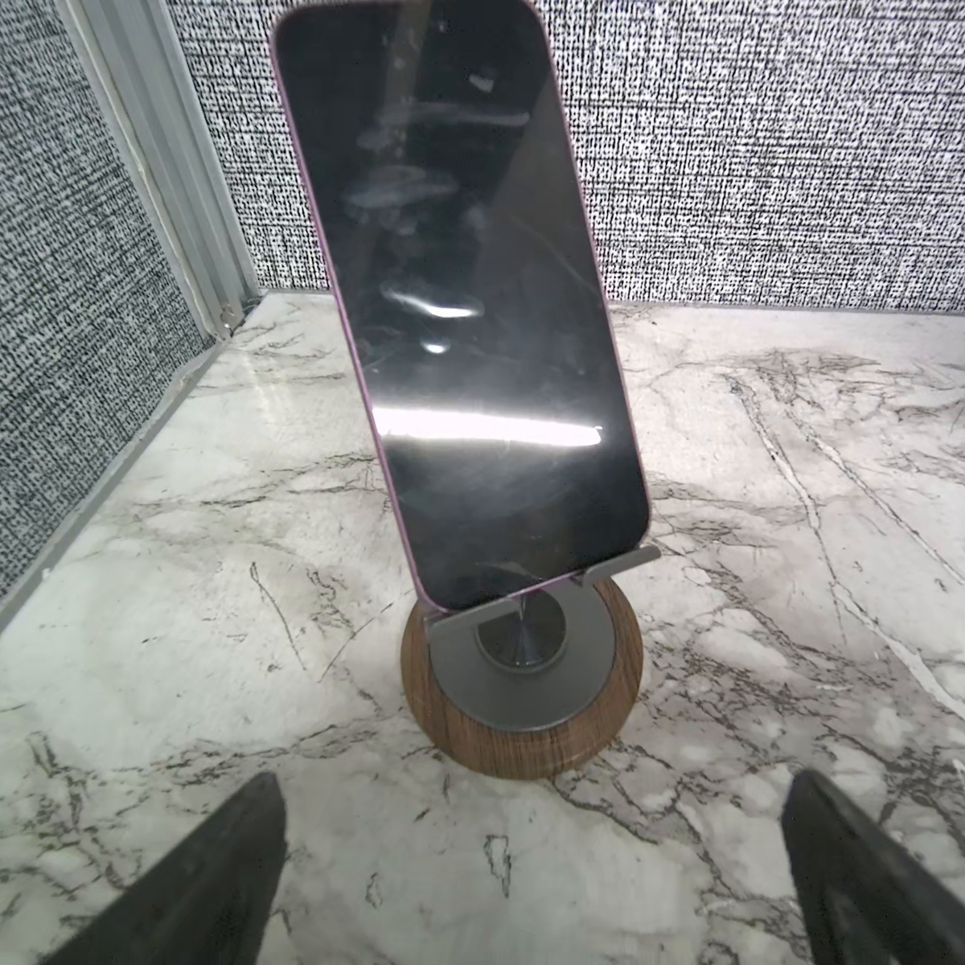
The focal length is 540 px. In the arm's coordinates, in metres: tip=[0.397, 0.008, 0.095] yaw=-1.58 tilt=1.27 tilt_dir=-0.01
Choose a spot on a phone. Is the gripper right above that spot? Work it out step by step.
Phone: pixel (420, 88)
Where the gripper would land: (525, 924)
Error right in the image ≈ -0.027 m
Error up in the image ≈ 0.134 m
Image right, in the arm's axes = (cos(yaw), sin(yaw)) = (cos(-1.58), sin(-1.58)) = (-0.009, -1.000)
Image up, in the arm's axes = (-sin(yaw), cos(yaw)) = (1.000, -0.009)
Move = error right × image right + error up × image up = -0.027 × (-0.009, -1.000) + 0.134 × (1.000, -0.009) = (0.134, 0.026) m
Target = tip + move = (0.397, 0.008) + (0.134, 0.026) = (0.531, 0.034) m
Distance to move = √(0.134² + 0.026²) = 0.136 m
Lined up (within 0.02 m)? 0.136 ≥ 0.02, so no
